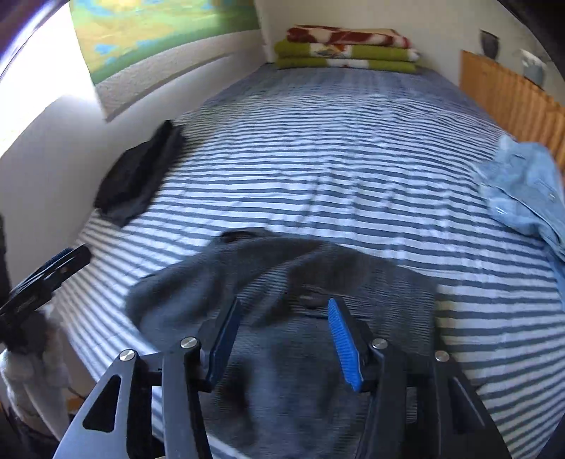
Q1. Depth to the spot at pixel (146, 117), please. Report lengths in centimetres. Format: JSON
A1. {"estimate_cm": 60.0}

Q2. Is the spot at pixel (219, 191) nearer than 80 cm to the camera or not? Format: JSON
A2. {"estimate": true}

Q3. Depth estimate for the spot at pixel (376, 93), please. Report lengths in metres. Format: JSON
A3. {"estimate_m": 0.598}

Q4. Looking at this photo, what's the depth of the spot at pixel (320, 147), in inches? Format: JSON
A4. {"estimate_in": 16.7}

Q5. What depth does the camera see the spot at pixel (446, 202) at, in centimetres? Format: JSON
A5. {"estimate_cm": 28.8}

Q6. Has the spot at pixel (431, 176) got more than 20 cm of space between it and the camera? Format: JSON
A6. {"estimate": true}

